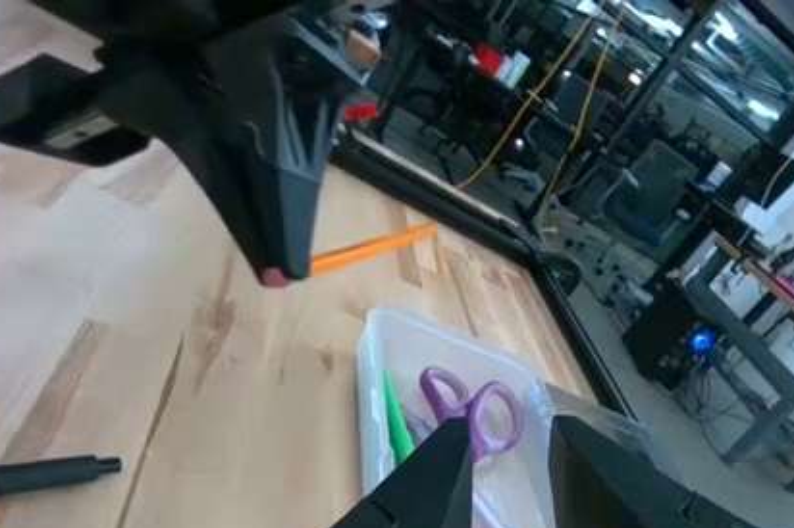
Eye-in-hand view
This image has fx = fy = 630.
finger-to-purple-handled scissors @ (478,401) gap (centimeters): 29.9
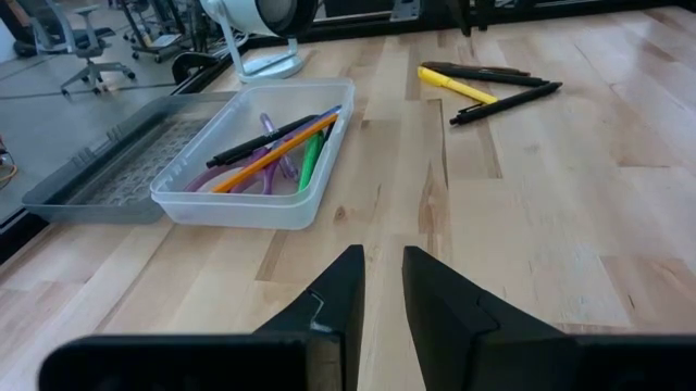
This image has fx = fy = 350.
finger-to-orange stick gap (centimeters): 22.2
